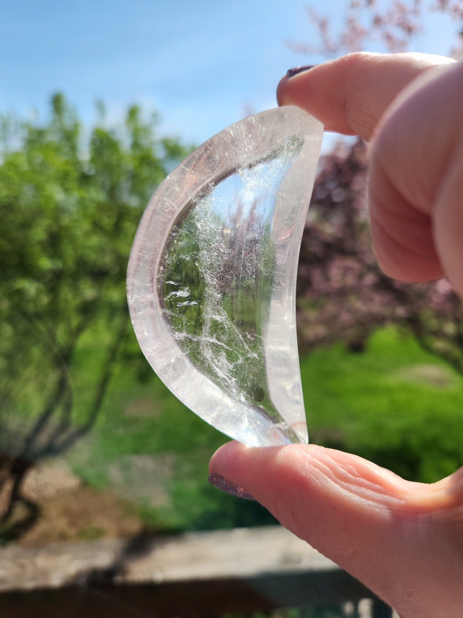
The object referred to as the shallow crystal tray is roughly 70 mm long.
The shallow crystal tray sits 144 mm from the camera.
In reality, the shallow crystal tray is 38 mm wide.
